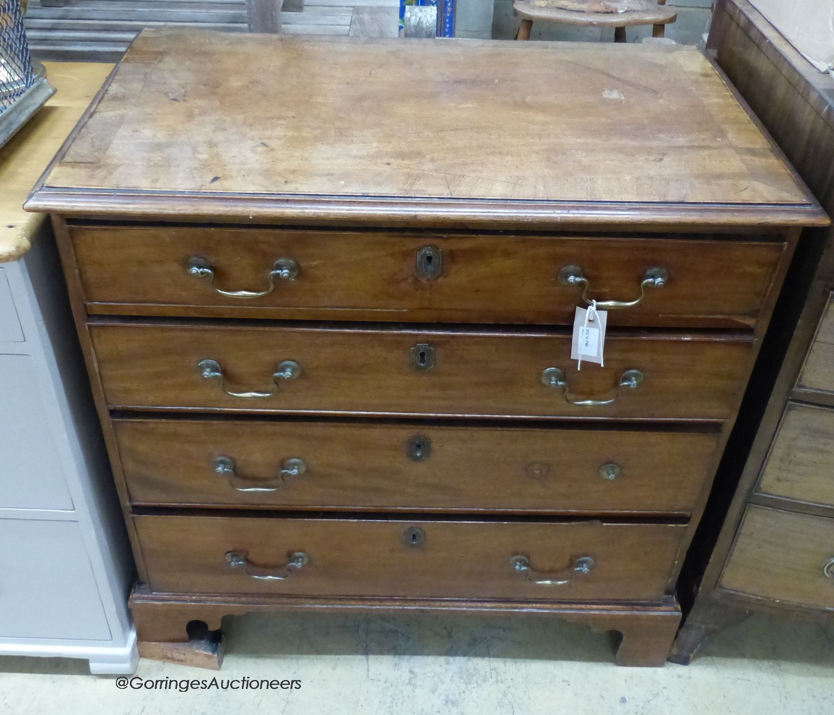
Question: I'm about to grab the white auction tag. How wide is it?
Answer: ~0.04 m

Question: what's the real distance the white auction tag near 589,336 to the top drawer near 420,276
Answer: ~0.21 m

Question: What's the depth of the second drawer near 416,372 in this frame?
Answer: ~1.39 m

Question: Bigger in real life: the second drawer near 416,372 or the white auction tag?
Answer: the second drawer

